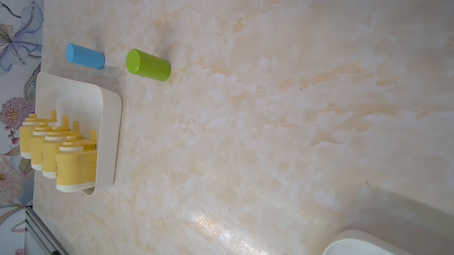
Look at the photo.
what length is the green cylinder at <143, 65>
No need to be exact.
6 centimeters
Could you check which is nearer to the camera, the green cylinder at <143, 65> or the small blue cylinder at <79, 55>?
the green cylinder
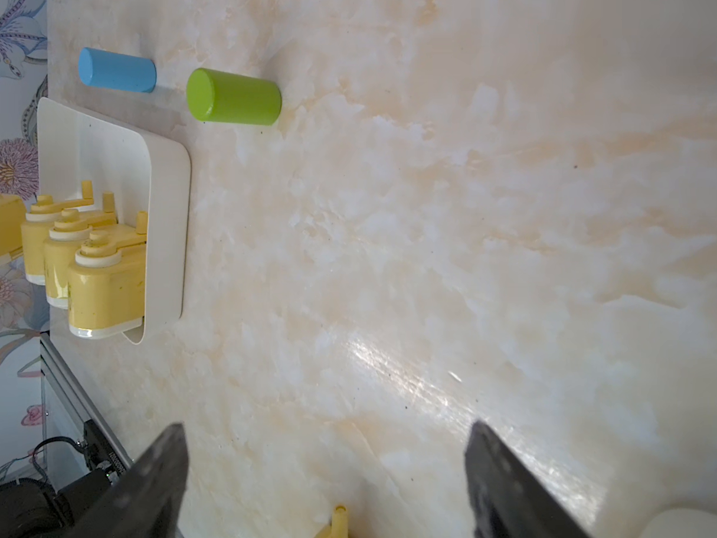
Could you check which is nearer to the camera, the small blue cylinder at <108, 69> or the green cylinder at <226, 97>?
the green cylinder
